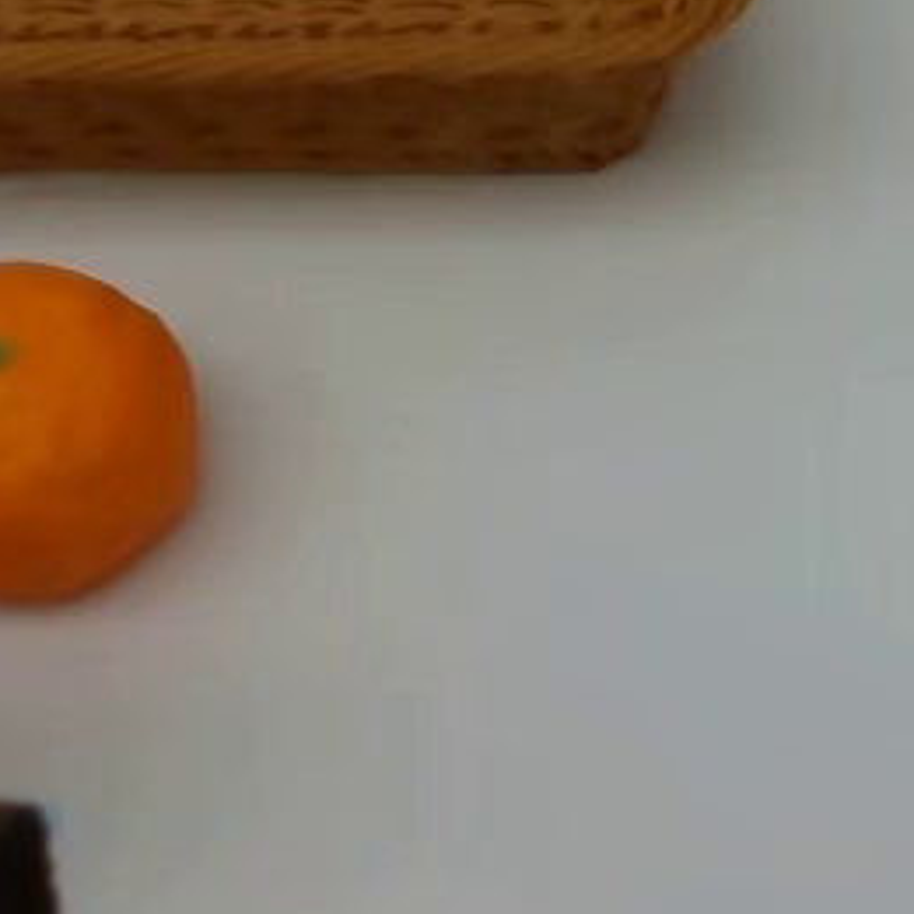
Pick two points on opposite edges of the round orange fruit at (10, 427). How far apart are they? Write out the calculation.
True size ≈ 7.1 cm
Edges: (10, 264), (10, 600)
Size in pixels = 600 − 264 = 336 px
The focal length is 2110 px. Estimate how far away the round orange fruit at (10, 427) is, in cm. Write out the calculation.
Depth = focal length × true size ÷ size in pixels = 2110 × 7.1 ÷ 336 = 44.6 cm
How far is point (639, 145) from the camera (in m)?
0.552
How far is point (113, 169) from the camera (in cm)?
54.6
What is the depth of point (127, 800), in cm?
42.7
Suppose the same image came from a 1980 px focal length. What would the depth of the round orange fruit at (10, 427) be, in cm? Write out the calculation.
Depth = focal length × true size ÷ size in pixels = 1980 × 7.1 ÷ 336 = 41.8 cm
